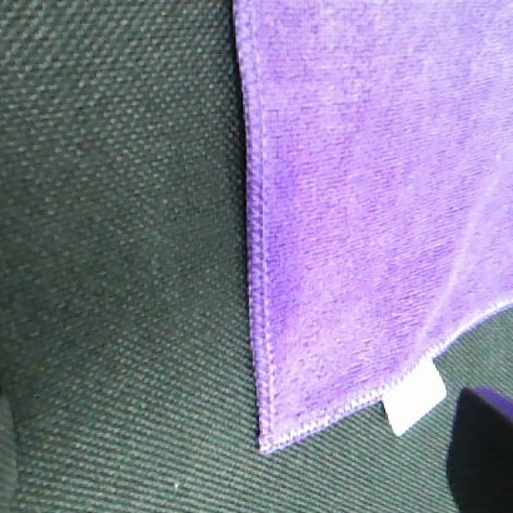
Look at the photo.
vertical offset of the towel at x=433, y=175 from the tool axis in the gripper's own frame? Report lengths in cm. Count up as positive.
3.6
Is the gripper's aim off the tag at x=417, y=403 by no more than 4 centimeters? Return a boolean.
false
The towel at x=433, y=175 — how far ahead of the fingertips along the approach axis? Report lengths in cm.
7.3
